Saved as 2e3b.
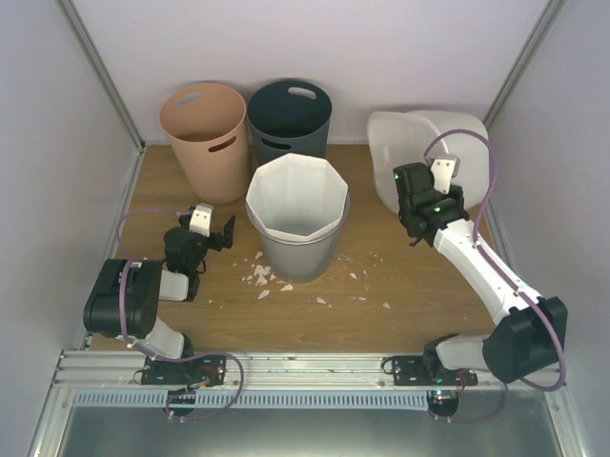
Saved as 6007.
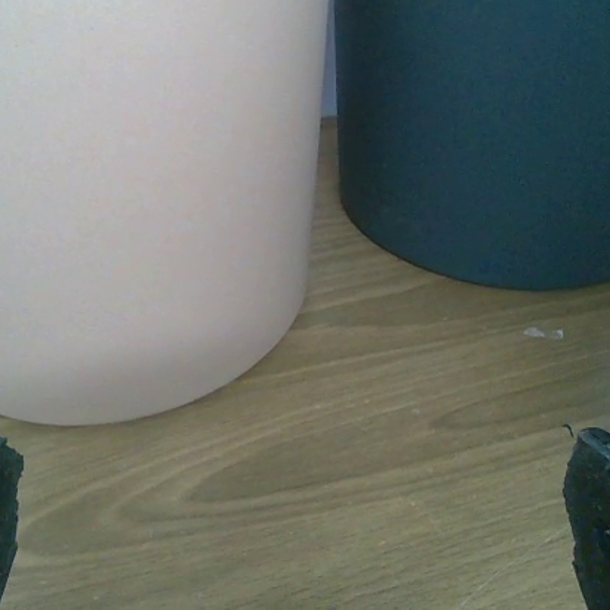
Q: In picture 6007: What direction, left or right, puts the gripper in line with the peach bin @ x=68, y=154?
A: left
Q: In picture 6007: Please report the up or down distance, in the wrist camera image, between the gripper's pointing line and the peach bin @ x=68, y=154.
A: 33 millimeters up
